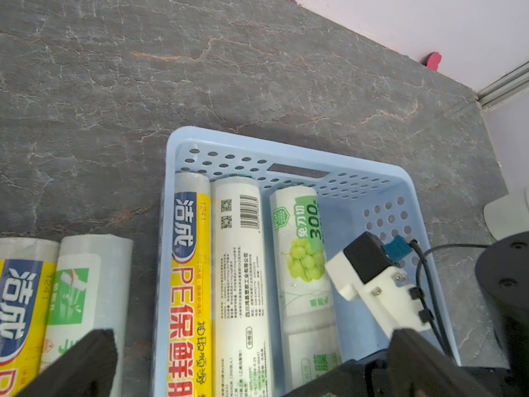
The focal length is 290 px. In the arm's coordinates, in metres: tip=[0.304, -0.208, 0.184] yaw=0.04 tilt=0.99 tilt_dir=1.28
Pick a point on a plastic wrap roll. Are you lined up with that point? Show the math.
Plastic wrap roll: pixel (244, 373)
Where the gripper would land if it went straight down: (152, 333)
Error right in the picture ≈ 0.060 m
Error up in the picture ≈ -0.023 m
Picture right, in the arm's axes = (cos(yaw), sin(yaw)) = (cos(0.04), sin(0.04)) = (0.999, 0.040)
Picture up, in the arm's axes = (-sin(yaw), cos(yaw)) = (-0.040, 0.999)
Move = error right · picture right + error up · picture up = 0.060 · (0.999, 0.040) + (-0.023) · (-0.040, 0.999) = (0.061, -0.021) m
New position = tip + move = (0.304, -0.208) + (0.061, -0.021) = (0.365, -0.229) m
Distance to move = √(0.061² + (-0.021)²) = 0.065 m
Lined up (within 0.02 m)? 0.065 ≥ 0.02, so no
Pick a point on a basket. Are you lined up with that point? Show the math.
Basket: pixel (368, 198)
Where the gripper would land if it went straight down: (152, 333)
Error right in the picture ≈ 0.227 m
Error up in the picture ≈ 0.134 m
Picture right, in the arm's axes = (cos(yaw), sin(yaw)) = (cos(0.04), sin(0.04)) = (0.999, 0.040)
Picture up, in the arm's axes = (-sin(yaw), cos(yaw)) = (-0.040, 0.999)
Move = error right · picture right + error up · picture up = 0.227 · (0.999, 0.040) + 0.134 · (-0.040, 0.999) = (0.221, 0.143) m
New position = tip + move = (0.304, -0.208) + (0.221, 0.143) = (0.525, -0.065) m
Distance to move = √(0.221² + 0.143²) = 0.263 m
Lined up (within 0.02 m)? 0.263 ≥ 0.02, so no
